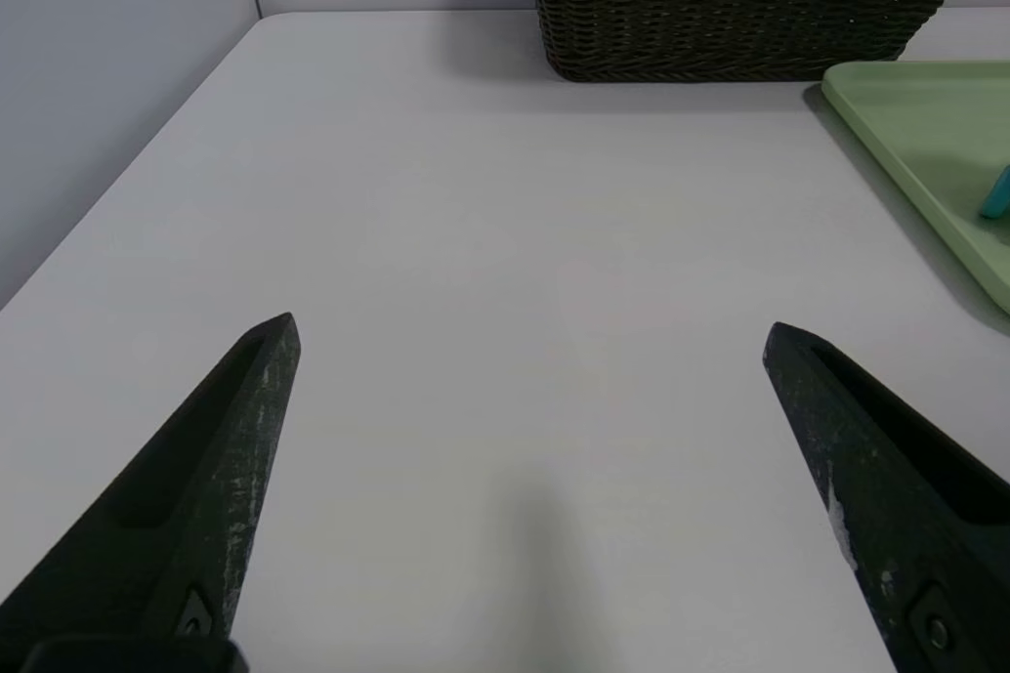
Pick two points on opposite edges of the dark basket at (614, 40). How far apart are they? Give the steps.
Actual size ≈ 23.5 cm
Opposite edges: (543, 41), (906, 41)
Size in the image = 906 − 543 = 363 px
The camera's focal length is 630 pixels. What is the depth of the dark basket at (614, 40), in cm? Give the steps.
Distance from the camera = focal length × actual size / size in the image = 630 × 23.5 / 363 = 40.8 cm
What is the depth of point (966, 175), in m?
0.33
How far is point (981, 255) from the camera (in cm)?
26.1
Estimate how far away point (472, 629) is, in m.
0.17
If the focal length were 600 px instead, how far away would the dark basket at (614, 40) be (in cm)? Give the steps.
Distance from the camera = focal length × actual size / size in the image = 600 × 23.5 / 363 = 38.8 cm
